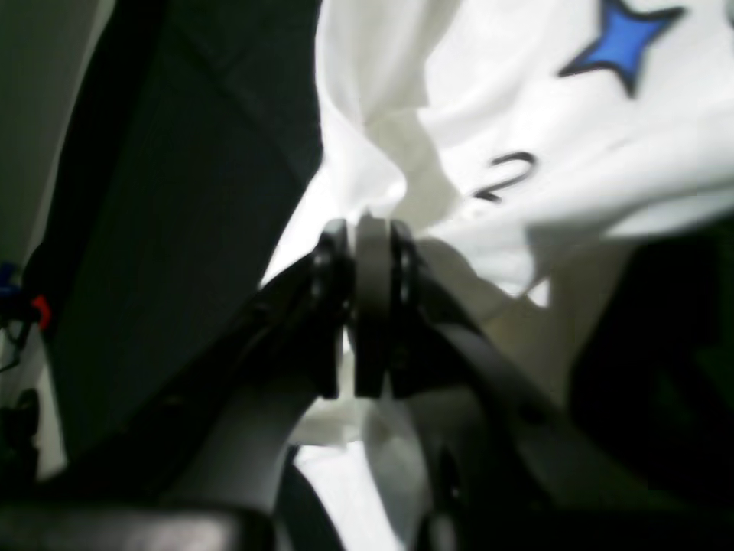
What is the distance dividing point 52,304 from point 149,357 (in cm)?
31.3

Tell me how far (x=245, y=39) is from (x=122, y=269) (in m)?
0.26

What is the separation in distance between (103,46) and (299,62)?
1.303ft

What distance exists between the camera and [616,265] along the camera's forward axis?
0.14 meters

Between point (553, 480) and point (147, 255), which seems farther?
point (147, 255)

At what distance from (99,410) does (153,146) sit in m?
0.28

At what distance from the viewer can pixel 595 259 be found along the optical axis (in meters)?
0.14

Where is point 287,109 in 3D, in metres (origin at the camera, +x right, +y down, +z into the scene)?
(-0.051, -0.108, 0.270)

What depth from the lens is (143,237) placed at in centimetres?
39.3

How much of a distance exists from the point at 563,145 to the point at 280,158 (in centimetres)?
18.4

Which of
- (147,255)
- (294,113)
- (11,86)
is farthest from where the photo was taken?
(11,86)

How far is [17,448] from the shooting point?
0.54 metres

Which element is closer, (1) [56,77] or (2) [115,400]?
(2) [115,400]

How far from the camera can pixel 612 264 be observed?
14.0 cm

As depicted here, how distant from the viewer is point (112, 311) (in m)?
0.43

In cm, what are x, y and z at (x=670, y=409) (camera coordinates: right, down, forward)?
(9.7, 4.3, 13.2)

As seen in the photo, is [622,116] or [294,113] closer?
[622,116]

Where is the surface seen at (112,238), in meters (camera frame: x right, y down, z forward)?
(-0.272, -0.040, 0.441)

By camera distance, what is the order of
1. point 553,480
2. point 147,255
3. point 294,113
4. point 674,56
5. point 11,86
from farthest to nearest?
point 11,86 > point 147,255 > point 294,113 > point 674,56 > point 553,480

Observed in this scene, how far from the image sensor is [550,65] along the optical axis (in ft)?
0.44

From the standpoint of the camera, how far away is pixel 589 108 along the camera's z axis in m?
0.13

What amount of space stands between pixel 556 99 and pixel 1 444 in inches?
29.22

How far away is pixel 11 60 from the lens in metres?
0.53
